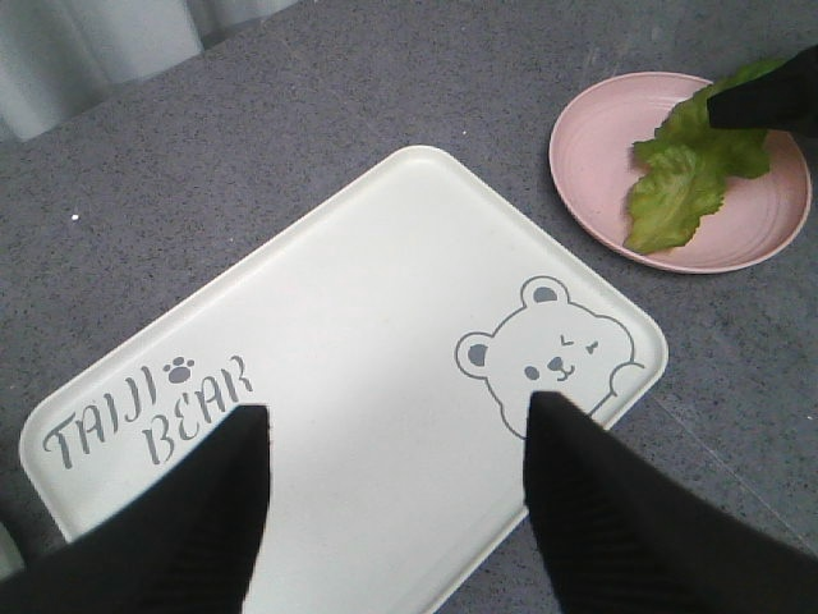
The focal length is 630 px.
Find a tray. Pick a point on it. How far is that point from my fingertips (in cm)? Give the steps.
Where the fingertips would meet: at (392, 439), depth ≈ 12.0 cm
Tray: at (396, 326), depth ≈ 44.8 cm
Forward = object depth - fingertip depth = 44.8 - 12.0 = 32.8 cm
Right of the fingertips ≈ 0.4 cm
Down from the fingertips ≈ 0.2 cm
Total distance = √(forward² + right² + down²) = √(32.8² + 0.4² + 0.2²) = 32.8 cm
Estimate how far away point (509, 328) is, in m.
0.448
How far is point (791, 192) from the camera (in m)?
0.482
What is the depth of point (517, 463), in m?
0.402
